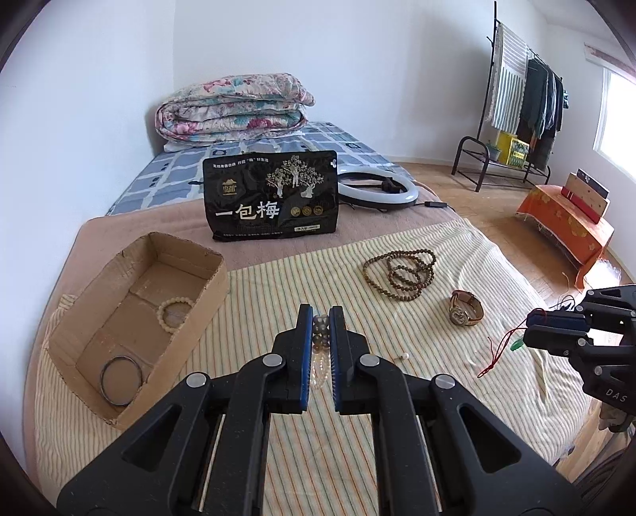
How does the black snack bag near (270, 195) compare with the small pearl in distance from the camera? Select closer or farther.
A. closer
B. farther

B. farther

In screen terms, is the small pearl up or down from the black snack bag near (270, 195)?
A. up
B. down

B. down

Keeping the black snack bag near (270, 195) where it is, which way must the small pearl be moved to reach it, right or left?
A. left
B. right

A. left

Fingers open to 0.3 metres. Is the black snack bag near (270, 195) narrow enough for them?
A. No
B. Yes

B. Yes

